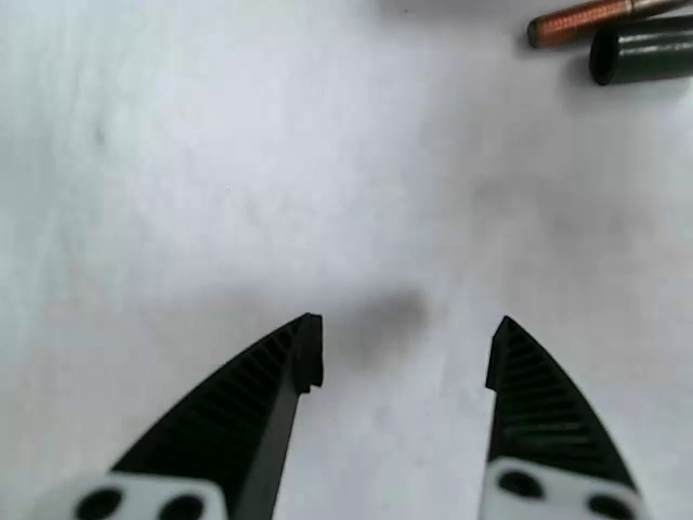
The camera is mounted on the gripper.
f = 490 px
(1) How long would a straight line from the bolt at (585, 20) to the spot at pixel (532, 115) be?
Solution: Roughly 1.3 in.
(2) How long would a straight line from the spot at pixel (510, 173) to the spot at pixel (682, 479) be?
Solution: Roughly 4.0 in.
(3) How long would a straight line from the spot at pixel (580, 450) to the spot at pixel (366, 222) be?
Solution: Roughly 3.7 in.
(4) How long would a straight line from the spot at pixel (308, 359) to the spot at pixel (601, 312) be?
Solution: Roughly 3.6 in.
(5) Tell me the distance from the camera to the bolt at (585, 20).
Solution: Roughly 6.2 in.
